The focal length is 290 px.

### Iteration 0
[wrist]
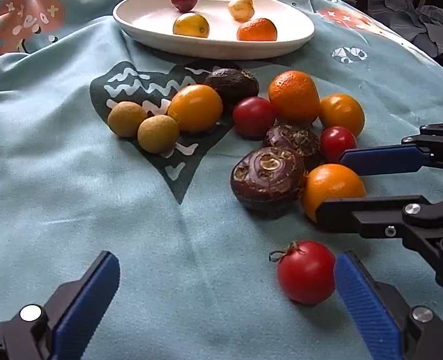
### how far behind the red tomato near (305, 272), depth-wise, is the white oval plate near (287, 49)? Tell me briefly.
15.2 cm farther.

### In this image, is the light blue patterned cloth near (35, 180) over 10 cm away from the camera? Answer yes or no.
yes

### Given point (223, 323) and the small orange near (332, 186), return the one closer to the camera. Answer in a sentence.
Point (223, 323) is in front.

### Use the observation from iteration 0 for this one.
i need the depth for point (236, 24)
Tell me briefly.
Somewhere near 36.8 cm.

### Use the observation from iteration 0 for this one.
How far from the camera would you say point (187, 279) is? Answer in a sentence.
Its depth is about 14.1 cm.


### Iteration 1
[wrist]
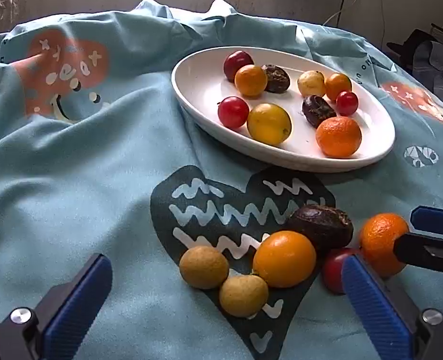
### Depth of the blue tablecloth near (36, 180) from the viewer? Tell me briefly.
19.6 cm.

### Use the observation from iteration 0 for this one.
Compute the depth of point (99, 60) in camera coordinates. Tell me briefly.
Estimated at 26.5 cm.


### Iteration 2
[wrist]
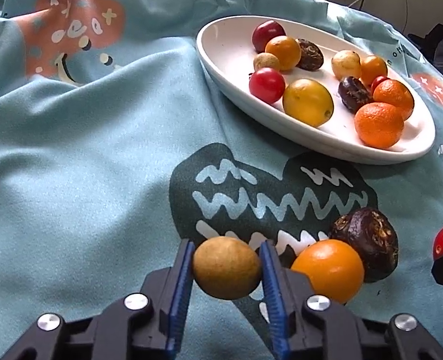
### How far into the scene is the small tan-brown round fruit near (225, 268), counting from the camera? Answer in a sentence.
It's 10.6 cm away.

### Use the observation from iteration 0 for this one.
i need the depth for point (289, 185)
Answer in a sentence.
It's about 15.8 cm away.

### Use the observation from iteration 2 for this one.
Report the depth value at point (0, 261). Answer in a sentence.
It's about 11.7 cm away.

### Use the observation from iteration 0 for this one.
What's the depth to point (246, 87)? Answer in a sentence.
It's 21.3 cm away.

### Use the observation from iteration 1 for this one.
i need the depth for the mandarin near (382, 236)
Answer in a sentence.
It's roughly 17.3 cm from the lens.

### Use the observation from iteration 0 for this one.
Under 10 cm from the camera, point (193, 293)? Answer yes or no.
no

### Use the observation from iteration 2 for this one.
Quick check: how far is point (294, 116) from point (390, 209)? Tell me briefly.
About 10.2 cm, straight-line.

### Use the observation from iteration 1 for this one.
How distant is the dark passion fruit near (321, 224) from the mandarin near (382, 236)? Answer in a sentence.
That's roughly 4.6 cm.

